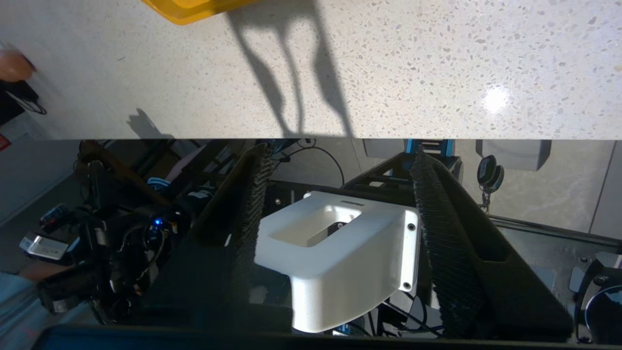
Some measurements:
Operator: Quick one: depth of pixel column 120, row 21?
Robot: 39.5 cm
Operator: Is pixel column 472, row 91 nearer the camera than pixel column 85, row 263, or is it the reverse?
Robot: Pixel column 472, row 91
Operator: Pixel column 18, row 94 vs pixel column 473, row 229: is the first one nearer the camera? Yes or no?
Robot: No
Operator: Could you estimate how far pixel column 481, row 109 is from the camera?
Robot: 27.3 cm
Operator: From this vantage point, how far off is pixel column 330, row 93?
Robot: 33.3 cm
